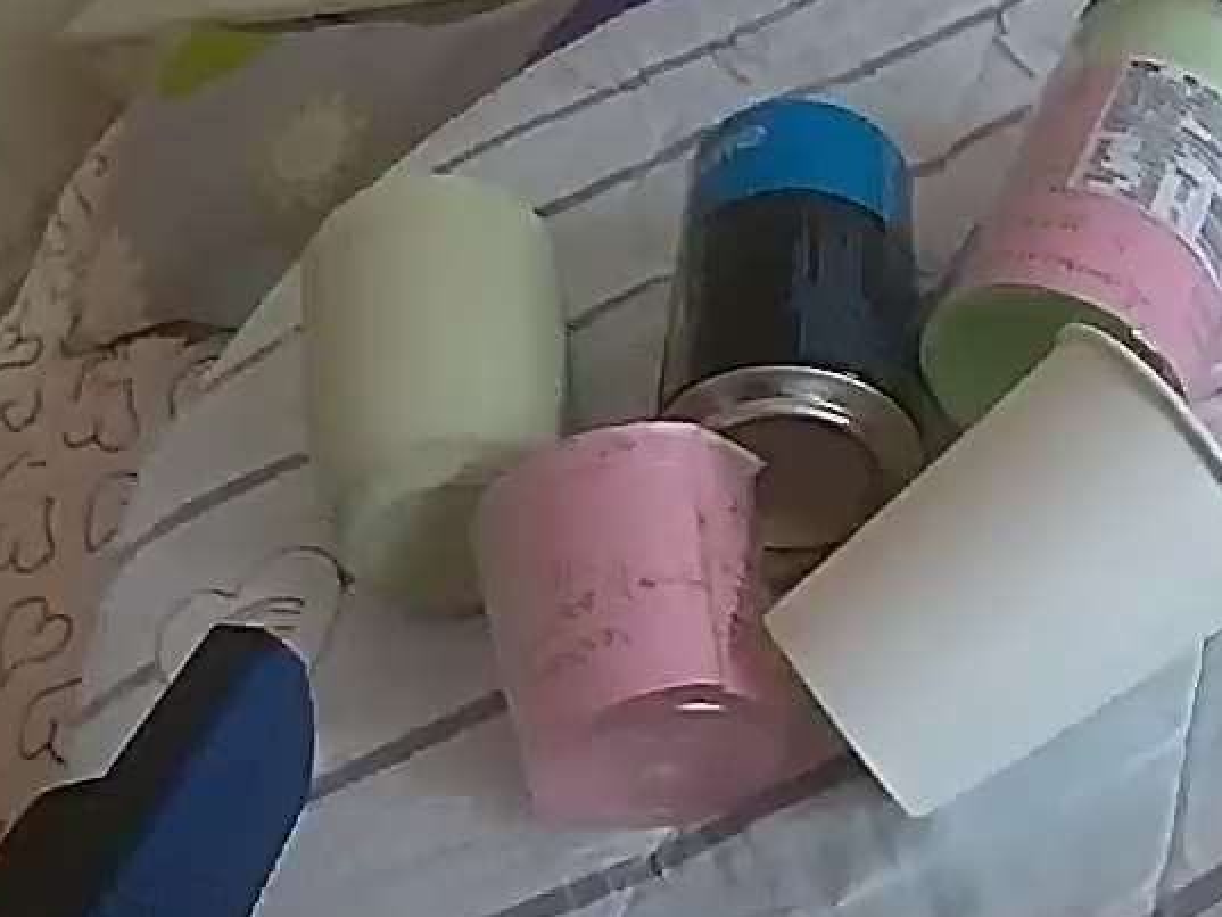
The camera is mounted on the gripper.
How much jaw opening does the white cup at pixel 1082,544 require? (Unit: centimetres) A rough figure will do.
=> 6 cm.
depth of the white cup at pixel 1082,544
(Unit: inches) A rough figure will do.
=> 10 in.
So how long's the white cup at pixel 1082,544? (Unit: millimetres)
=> 87 mm.
